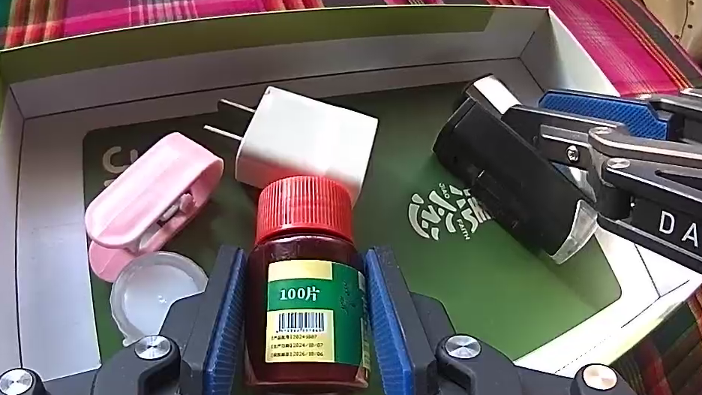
**If the picture were mirrored vertically, on which side of the pink clip near (x=154, y=194) would the white charger plug near (x=307, y=141) show up, right or left?**
Right

**Tearing strips off a print of this image starting at its top, which of the white charger plug near (x=307, y=141) or the brown pill bottle near (x=307, y=306) is torn away first?**
The white charger plug

**Of the white charger plug near (x=307, y=141) and the pink clip near (x=154, y=194), how many sit further right in the photo than the pink clip near (x=154, y=194): none or one?**
One

